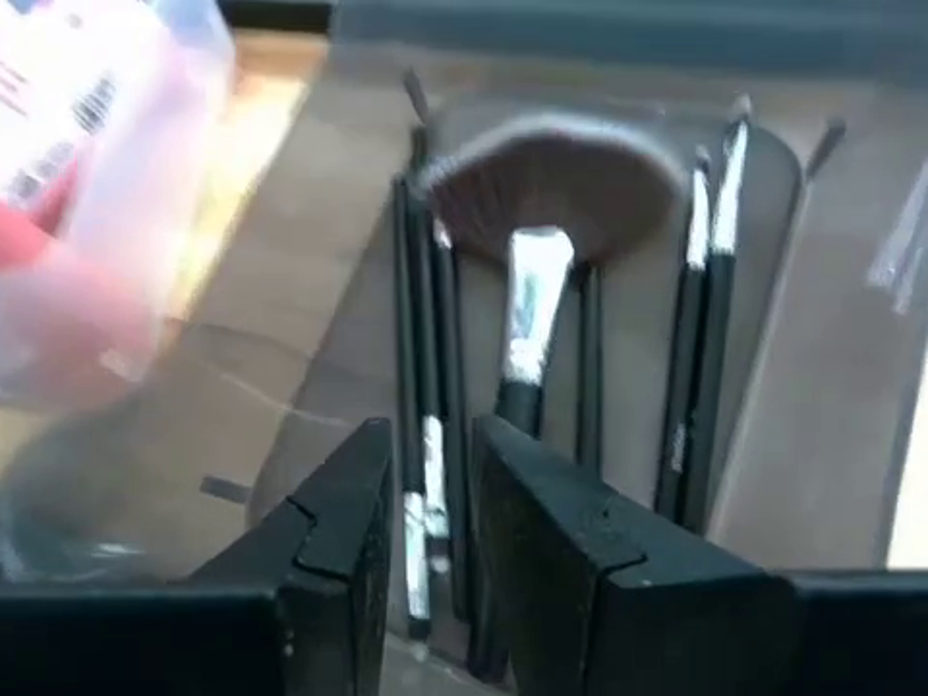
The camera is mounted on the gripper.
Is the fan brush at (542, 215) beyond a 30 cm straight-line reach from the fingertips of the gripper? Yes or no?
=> No.
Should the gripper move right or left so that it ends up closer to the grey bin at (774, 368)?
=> right
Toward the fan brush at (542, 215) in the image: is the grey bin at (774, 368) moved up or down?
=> up
